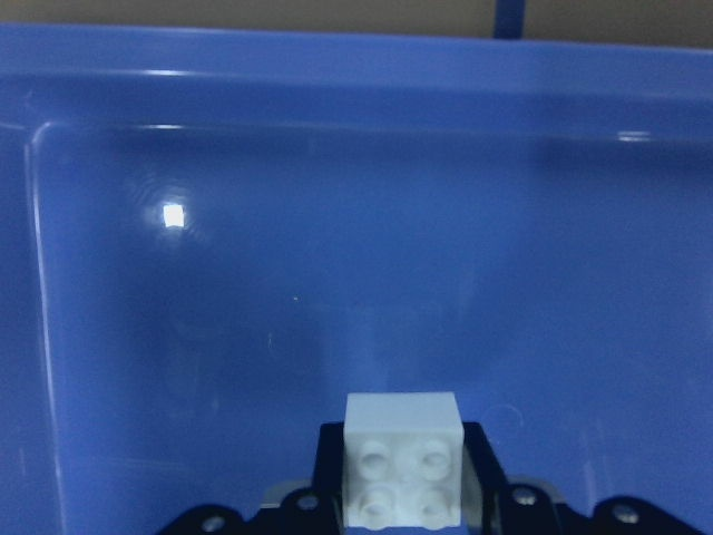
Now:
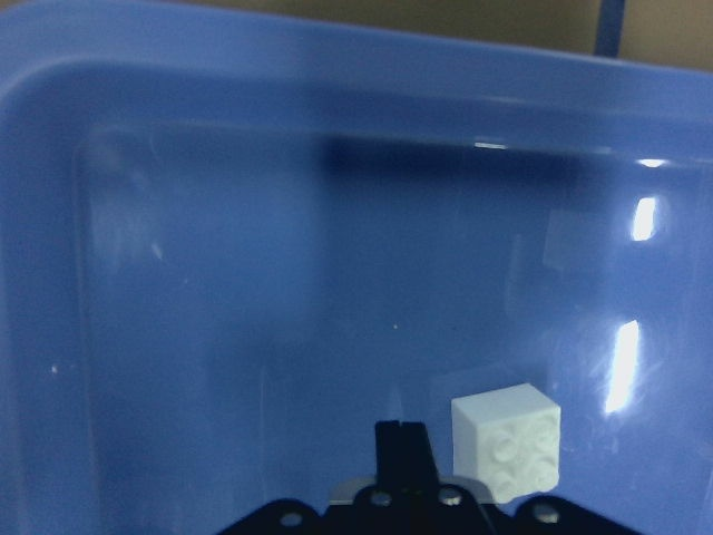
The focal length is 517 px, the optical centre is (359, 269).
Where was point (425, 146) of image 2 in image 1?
[319, 133]
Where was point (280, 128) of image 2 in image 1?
[184, 121]
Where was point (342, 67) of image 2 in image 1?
[191, 63]
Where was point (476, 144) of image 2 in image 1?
[370, 129]
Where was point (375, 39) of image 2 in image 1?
[218, 38]
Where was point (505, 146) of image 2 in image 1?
[401, 131]
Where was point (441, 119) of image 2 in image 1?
[313, 106]
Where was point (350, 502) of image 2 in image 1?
on the gripper
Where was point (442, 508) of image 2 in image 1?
on the gripper
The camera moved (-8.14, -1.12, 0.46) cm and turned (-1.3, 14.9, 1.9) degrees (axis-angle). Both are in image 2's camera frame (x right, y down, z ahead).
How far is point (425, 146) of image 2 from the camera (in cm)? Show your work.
In image 1: (319, 133)
Lens distortion: small
Without the rotation = (319, 133) rotated by (1.3, -14.9, -1.9) degrees = (172, 116)
Parallax in x = 172 - 425 = -253 px
Pixels from centre = 172 - 359 = -187 px
Depth = (focal length × move right - pixels from centre × move ahead) / parallax = (517 × (-8.14) - (-187) × 0.46) / (-253) = (-4208.38 - (-86.02)) / (-253) = -4122.36 / (-253) = 16.3 cm
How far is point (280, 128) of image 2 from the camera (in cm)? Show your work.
In image 1: (184, 121)
Lens distortion: small
Without the rotation = (184, 121) rotated by (1.3, -14.9, -1.9) degrees = (7, 96)
Parallax in x = 7 - 280 = -273 px
Pixels from centre = 7 - 359 = -352 px
Depth = (focal length × move right - pixels from centre × move ahead) / parallax = (517 × (-8.14) - (-352) × 0.46) / (-273) = (-4208.38 - (-161.92)) / (-273) = -4046.46 / (-273) = 14.8 cm
